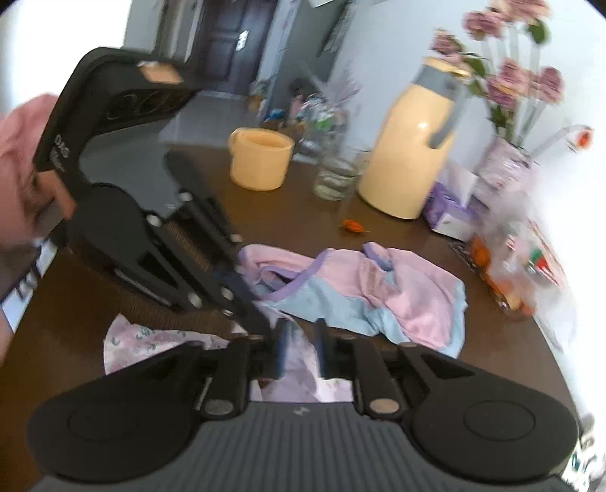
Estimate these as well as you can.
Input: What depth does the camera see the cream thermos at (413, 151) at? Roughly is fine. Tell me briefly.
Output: 0.44 m, roughly.
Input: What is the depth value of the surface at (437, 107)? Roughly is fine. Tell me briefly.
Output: I'd say 0.39 m.
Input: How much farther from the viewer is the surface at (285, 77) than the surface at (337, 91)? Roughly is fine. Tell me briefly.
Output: About 0.36 m further away.
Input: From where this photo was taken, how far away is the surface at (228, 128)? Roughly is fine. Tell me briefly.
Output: Roughly 2.71 m from the viewpoint.
